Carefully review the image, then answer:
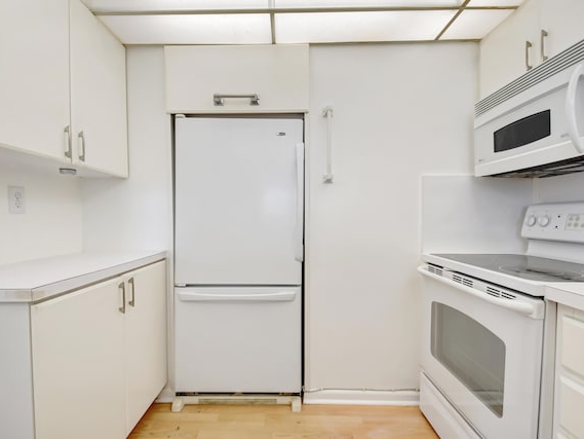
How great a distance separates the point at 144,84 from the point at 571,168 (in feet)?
7.09

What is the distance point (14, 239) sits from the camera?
1.25 metres

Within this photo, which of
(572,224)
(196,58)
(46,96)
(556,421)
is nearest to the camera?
(556,421)

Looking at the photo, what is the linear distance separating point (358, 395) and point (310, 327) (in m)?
0.48

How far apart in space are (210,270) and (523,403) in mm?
1400

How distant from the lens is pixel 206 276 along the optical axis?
1.65 m

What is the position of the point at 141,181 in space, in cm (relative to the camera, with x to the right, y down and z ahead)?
(-88, -22, 170)

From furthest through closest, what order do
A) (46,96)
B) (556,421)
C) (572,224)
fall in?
1. (572,224)
2. (46,96)
3. (556,421)

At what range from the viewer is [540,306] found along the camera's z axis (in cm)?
89

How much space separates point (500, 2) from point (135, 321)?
221 cm

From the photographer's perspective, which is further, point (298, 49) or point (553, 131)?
point (298, 49)

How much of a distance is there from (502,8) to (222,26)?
4.39 ft

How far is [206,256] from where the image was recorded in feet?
5.40

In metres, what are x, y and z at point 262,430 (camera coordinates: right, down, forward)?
(-0.15, 1.05, 1.47)

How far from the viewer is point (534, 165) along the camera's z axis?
1.20 m

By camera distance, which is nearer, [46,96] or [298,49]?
[46,96]

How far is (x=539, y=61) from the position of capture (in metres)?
1.27

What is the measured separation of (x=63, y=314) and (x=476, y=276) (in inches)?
56.3

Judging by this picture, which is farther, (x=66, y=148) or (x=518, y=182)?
(x=518, y=182)

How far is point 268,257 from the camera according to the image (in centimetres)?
164

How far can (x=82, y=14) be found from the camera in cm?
129

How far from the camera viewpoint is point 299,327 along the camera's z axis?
65.5 inches

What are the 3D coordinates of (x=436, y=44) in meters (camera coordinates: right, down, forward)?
(0.81, -0.98, 1.68)
